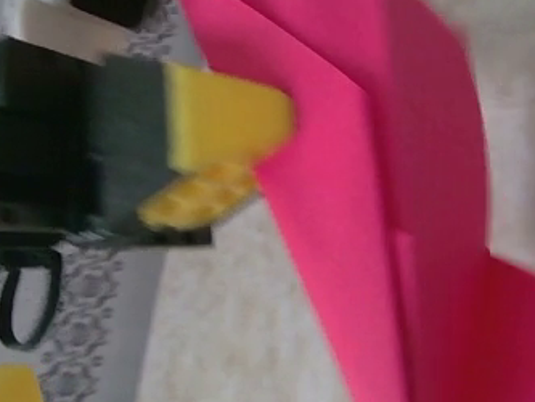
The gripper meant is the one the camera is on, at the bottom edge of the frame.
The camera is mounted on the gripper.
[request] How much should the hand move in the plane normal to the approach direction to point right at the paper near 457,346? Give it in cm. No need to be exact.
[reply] right 3 cm, down 5 cm
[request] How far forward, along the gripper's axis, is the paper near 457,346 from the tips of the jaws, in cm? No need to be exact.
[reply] 7 cm
